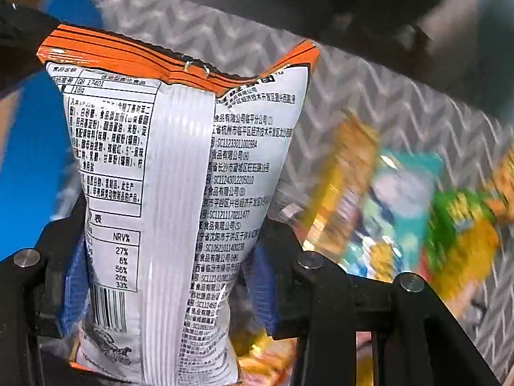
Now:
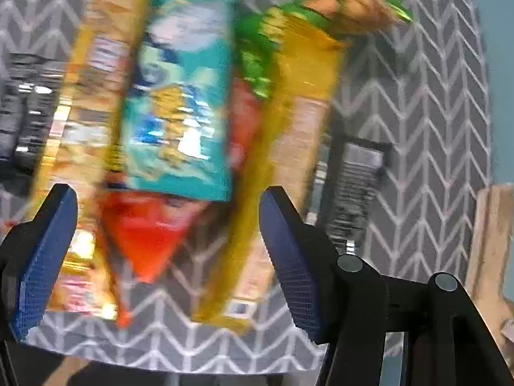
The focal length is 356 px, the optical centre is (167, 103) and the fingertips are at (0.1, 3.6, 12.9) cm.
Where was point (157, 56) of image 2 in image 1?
[377, 212]
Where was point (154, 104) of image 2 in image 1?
[370, 255]
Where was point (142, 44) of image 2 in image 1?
[366, 196]
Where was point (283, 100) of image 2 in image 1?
[461, 279]
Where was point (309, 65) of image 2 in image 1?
[481, 256]
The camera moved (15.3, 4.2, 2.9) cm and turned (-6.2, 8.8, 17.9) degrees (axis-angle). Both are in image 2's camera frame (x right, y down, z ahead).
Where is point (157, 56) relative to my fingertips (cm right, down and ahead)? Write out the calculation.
In image 1: (377, 212)
Lens distortion: too large to triangulate
Depth by eye ≈ 24.4 cm
Right of the camera = (x − centre x) × depth / focal length = (157 − 167) × 24.4 / 356 = -0.7 cm
Down from the camera = (y − centre y) × depth / focal length = (56 − 103) × 24.4 / 356 = -3.2 cm
From the fingertips = (right, down, depth) − fingertips = (-0.7, -3.2, 24.4) − (0.1, 3.6, 12.9) = (-0.8, -6.8, 11.5) cm
Between the fingers? no
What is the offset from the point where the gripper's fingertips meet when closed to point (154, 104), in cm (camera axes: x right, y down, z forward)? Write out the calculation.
In image 1: (370, 255)
Lens distortion: too large to triangulate
Depth by eye ≈ 22.9 cm
Right of the camera = (x − centre x) × depth / focal length = (154 − 167) × 22.9 / 356 = -0.8 cm
Down from the camera = (y − centre y) × depth / focal length = (104 − 103) × 22.9 / 356 = 0.1 cm
From the fingertips = (right, down, depth) − fingertips = (-0.8, 0.1, 22.9) − (0.1, 3.6, 12.9) = (-0.9, -3.5, 10.0) cm
Between the fingers? no
